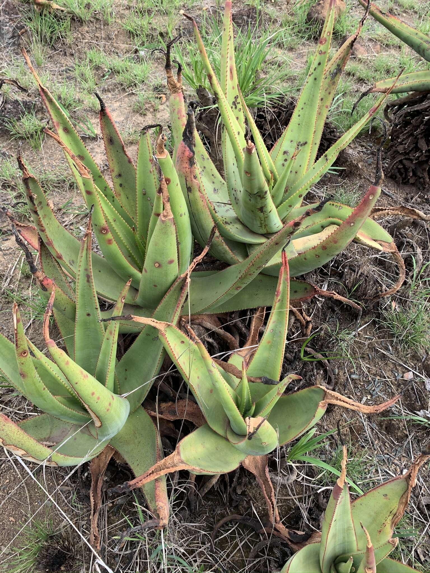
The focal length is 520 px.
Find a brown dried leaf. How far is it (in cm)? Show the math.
Location: (96, 491)
Edges: (91, 545), (108, 445)
Span in pixels = √((108 − 91)² + (545 − 445)²) = 101 px
Physical span ≈ 17.9 cm
Distance = focal length × physical span ÷ span in pixels = 520 × 17.9 ÷ 101 = 92.2 cm
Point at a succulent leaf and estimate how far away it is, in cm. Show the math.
Location: (273, 332)
Edges: (257, 412), (285, 252)
Span in pixels = √((285 − 257)² + (412 − 252)²) = 162 px
Physical span ≈ 27.1 cm
Distance = focal length × physical span ÷ span in pixels = 520 × 27.1 ÷ 162 = 87.0 cm
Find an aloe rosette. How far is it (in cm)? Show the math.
Location: (141, 225)
Edges: (20, 159), (297, 301)
Span in pixels = √((297 − 20)² + (301 − 159)²) = 311 px
Physical span ≈ 59.3 cm
Distance = focal length × physical span ÷ span in pixels = 520 × 59.3 ÷ 311 = 99.2 cm
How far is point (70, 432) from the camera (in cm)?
88.4
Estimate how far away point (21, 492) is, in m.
1.03
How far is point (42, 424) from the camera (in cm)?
89.6
